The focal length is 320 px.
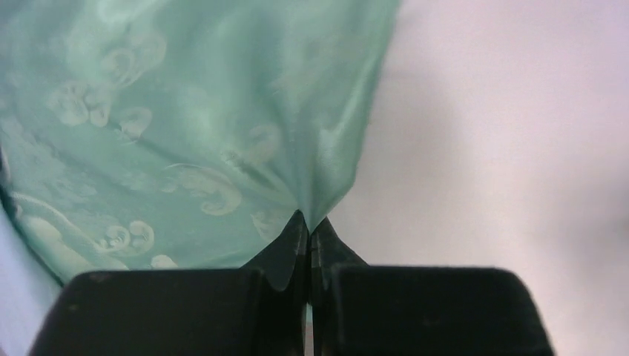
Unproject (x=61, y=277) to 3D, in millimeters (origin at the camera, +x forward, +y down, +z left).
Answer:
(244, 75, 195)

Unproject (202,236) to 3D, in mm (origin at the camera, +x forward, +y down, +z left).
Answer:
(240, 42, 84)

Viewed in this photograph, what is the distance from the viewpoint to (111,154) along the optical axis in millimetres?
234

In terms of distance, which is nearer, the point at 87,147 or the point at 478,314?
the point at 478,314

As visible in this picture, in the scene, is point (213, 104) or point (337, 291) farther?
point (213, 104)

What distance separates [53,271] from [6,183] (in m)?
0.074

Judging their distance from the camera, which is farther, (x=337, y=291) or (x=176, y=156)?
(x=176, y=156)

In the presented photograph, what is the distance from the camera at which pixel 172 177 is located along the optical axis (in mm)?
238

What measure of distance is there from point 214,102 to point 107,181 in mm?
100

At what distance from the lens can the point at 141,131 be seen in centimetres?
23.3

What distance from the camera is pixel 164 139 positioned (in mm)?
234

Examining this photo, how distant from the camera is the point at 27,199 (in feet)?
0.780

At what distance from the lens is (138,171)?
23.6cm

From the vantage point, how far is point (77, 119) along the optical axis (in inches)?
9.12

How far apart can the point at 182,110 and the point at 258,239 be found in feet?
0.359

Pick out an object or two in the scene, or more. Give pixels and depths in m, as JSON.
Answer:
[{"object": "mint-green pillowcase cloth", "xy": [222, 133], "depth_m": 0.232}]

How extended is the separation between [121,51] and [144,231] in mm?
133

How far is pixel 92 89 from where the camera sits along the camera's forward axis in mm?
231
